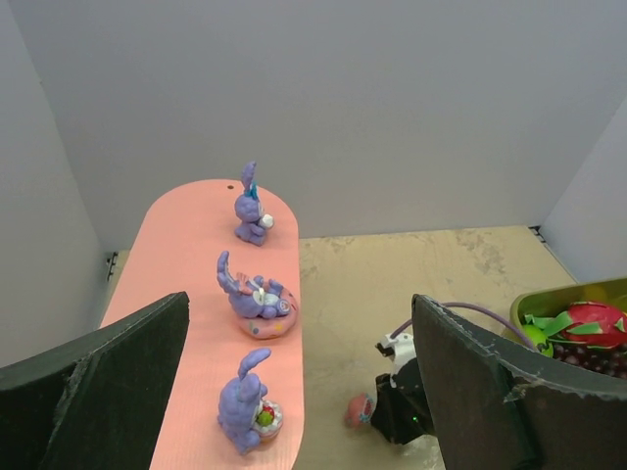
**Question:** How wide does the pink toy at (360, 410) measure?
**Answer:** 4.1 centimeters

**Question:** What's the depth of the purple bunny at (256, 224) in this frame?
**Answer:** 42.6 centimeters

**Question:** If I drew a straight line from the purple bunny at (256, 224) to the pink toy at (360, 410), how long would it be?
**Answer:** 39.9 centimeters

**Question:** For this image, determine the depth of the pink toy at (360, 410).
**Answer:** 64.1 centimeters

